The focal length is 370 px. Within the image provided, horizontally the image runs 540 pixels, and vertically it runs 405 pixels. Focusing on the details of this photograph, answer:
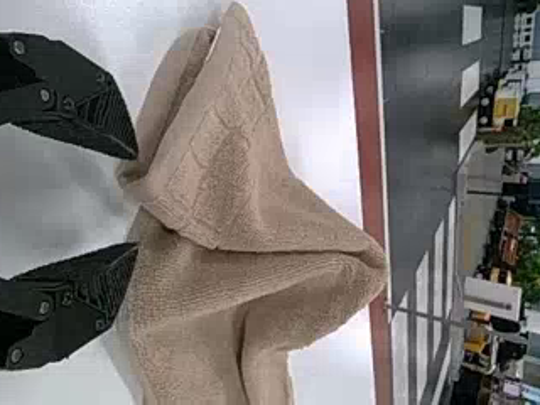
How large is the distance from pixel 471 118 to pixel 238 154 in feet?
25.187

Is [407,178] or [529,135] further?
[529,135]

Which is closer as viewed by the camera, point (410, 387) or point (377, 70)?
point (377, 70)

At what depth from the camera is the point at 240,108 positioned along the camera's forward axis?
0.306 meters

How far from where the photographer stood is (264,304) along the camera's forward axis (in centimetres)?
36.1

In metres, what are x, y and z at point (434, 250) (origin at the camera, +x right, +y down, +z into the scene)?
(2.249, 0.658, 5.020)

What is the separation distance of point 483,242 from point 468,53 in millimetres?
5361

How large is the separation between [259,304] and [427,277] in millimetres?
4929

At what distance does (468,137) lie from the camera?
21.796ft

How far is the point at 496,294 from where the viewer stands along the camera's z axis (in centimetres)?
655.5

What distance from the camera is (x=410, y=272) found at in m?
4.081

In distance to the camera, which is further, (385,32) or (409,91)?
(409,91)

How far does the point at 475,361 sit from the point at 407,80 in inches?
256.01

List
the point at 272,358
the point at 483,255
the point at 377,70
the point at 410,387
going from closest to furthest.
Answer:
the point at 272,358, the point at 377,70, the point at 410,387, the point at 483,255

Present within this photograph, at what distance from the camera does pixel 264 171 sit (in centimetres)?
34.0

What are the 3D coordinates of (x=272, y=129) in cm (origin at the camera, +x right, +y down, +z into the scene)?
(0.2, -6.8, 33.9)

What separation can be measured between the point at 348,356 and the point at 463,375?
8.696 metres

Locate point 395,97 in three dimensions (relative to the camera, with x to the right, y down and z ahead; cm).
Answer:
(108.8, -91.6, 317.0)

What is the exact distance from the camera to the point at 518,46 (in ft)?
38.575

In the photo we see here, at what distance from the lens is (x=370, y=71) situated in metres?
2.657

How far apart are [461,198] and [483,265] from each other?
4310mm

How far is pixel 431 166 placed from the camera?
4482mm

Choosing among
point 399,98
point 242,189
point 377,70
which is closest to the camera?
point 242,189
